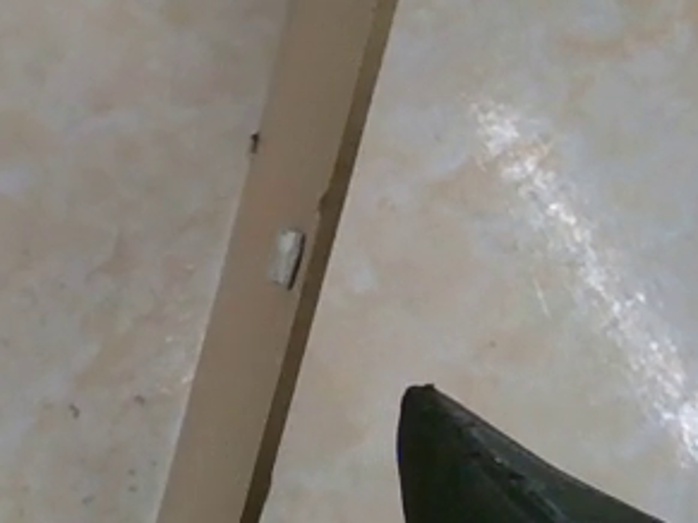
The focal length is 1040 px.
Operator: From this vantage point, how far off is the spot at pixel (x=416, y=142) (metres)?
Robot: The camera is 0.426 metres from the spot at pixel (x=416, y=142).
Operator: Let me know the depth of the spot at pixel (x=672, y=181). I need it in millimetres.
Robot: 431 millimetres, roughly.
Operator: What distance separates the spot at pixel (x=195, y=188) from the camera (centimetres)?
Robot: That's 42.5 centimetres.
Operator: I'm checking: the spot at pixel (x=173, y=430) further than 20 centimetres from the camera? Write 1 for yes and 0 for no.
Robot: 1
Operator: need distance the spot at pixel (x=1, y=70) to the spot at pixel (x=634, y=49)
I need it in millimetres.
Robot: Just about 255 millimetres.
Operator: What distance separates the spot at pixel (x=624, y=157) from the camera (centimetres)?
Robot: The depth is 42.9 centimetres.
